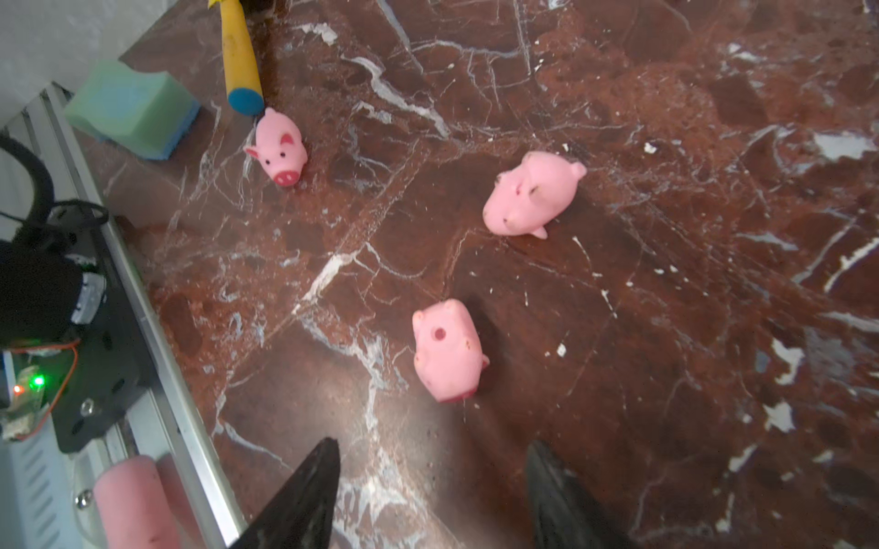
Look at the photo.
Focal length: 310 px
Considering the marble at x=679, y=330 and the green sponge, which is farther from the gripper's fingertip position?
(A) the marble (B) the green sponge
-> B
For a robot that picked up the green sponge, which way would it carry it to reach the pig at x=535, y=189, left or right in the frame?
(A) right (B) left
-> A
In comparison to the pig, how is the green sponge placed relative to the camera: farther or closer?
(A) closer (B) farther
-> B
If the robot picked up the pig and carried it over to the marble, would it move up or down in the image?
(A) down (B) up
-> A
